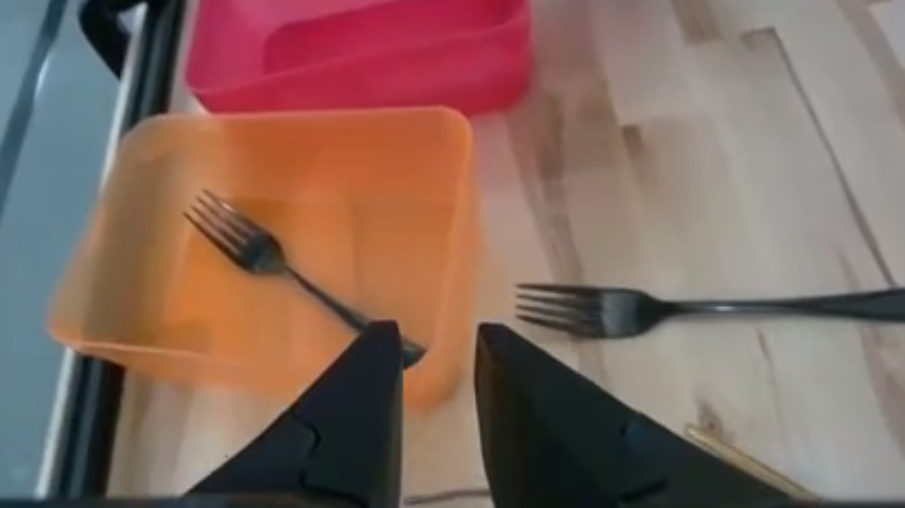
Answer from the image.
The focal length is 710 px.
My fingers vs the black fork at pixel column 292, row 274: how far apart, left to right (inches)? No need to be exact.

Left: 2 inches

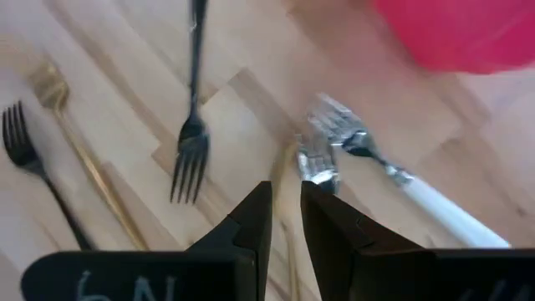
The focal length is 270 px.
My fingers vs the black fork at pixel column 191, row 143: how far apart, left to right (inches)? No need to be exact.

Left: 3 inches

